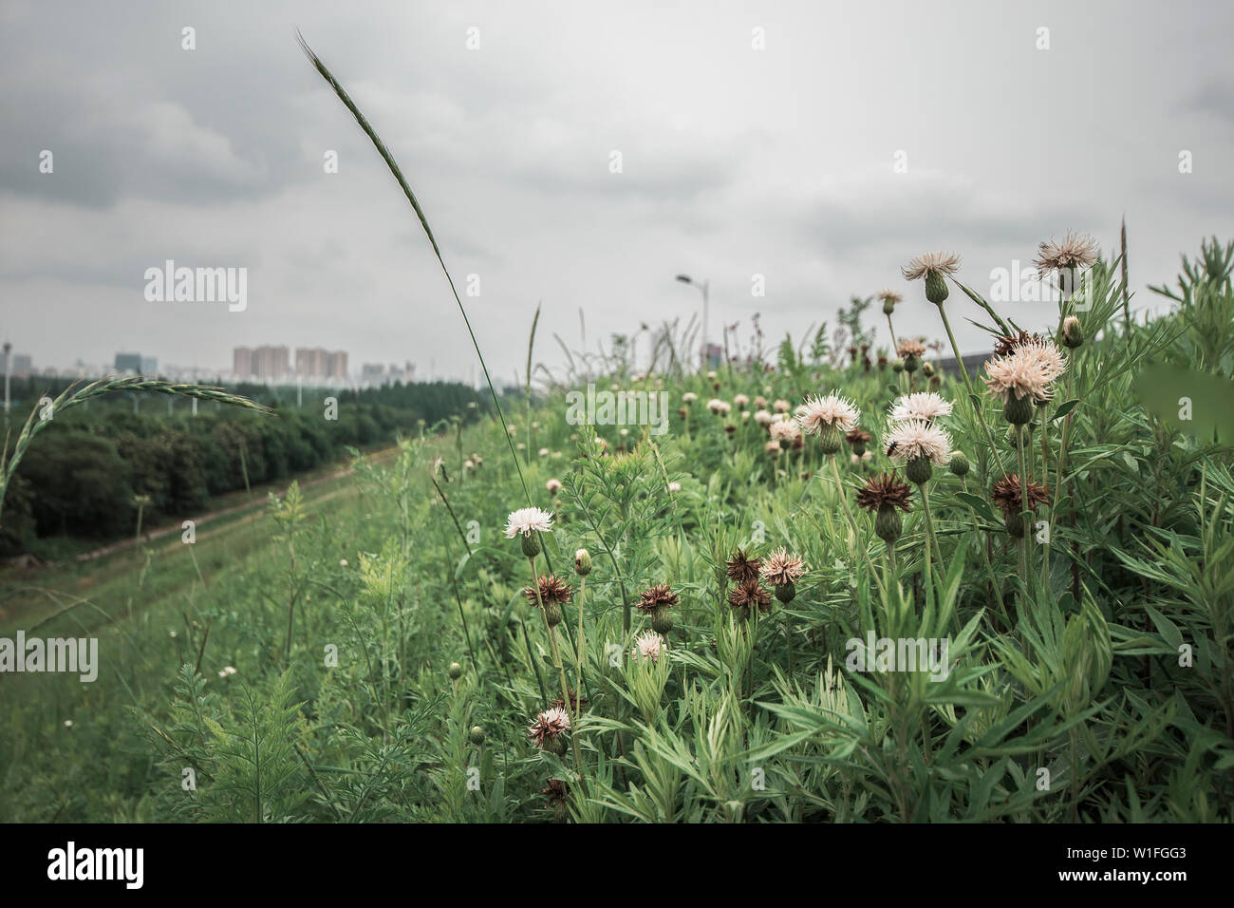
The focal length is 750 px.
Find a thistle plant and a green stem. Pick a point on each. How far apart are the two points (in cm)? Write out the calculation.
Thistle plant: pixel (546, 602), depth: about 44.5 cm
Green stem: pixel (559, 670), depth: about 42.1 cm
Offset across the image: about 3.5 cm
Depth offset = 44.5 - 42.1 = 2.4 cm
Total distance = sqrt(offset across the image^2 + depth offset^2) = sqrt(3.5^2 + 2.4^2) = 4.2 cm
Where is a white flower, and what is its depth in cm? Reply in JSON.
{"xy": [1025, 370], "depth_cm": 39.6}
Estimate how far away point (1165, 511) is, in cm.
45.6
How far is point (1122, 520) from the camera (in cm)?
47.7
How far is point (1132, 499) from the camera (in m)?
0.471
